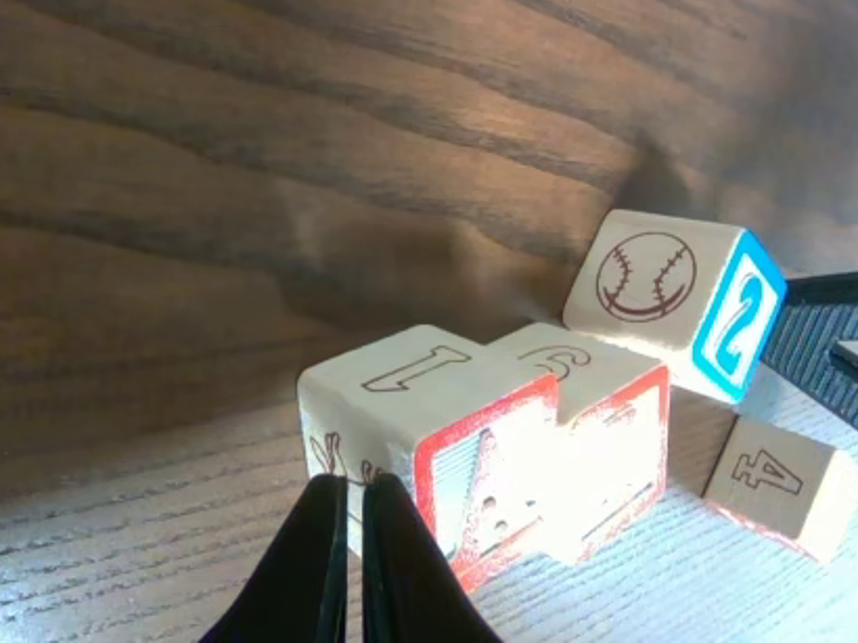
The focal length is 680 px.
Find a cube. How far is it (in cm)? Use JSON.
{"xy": [603, 484], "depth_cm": 12.0}
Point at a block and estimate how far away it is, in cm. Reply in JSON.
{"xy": [676, 294], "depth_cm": 13.6}
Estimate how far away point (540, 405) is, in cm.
10.5
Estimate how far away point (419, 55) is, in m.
0.116
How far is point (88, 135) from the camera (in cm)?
8.7
